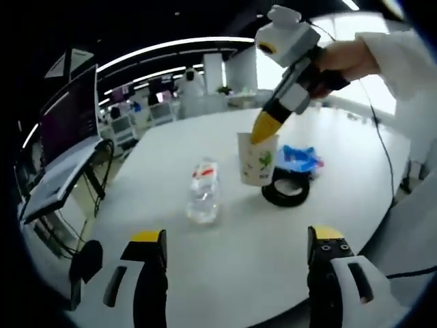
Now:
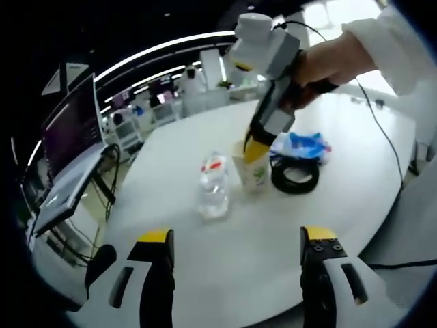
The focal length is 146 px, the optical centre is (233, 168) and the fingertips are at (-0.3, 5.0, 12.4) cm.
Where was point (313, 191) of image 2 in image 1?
[303, 205]
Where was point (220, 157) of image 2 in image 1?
[212, 164]
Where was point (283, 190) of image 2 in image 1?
[273, 202]
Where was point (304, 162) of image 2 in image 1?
[296, 175]
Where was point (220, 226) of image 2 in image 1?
[208, 232]
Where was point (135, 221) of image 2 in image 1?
[124, 219]
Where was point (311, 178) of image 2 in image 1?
[301, 192]
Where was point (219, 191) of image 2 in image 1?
[208, 198]
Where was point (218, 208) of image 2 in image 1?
[207, 215]
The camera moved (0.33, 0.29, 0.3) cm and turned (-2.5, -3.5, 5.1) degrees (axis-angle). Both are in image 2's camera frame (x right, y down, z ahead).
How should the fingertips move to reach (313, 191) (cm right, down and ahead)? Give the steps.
Match in image 1: (303, 205)
Lens distortion: too large to triangulate
Estimated depth ≈ 23.9 cm
Right of the camera ≈ 15.0 cm
Down from the camera ≈ 4.4 cm
From the fingertips = (right, down, depth) − fingertips = (15.0, 4.4, 23.9) − (-0.3, 5.0, 12.4) = (15.3, -0.6, 11.5) cm
Between the fingers? no
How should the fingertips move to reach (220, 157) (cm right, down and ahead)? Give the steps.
Match in image 1: (212, 164)
Lens distortion: small
Without the rotation = (212, 164) rotated by (2.5, 3.5, -5.1) degrees = (220, 159)
Parallax in y = 159 − 157 = 2 px, too small to triangulate
Estimated depth ≈ 29.2 cm
Right of the camera = (x − centre x) × depth ÷ focal length = (220 − 233) × 29.2 ÷ 146 = -2.6 cm
Down from the camera = (y − centre y) × depth ÷ focal length = (157 − 168) × 29.2 ÷ 146 = -2.2 cm
From the fingertips = (right, down, depth) − fingertips = (-2.6, -2.2, 29.2) − (-0.3, 5.0, 12.4) = (-2.3, -7.2, 16.8) cm
Between the fingers? no
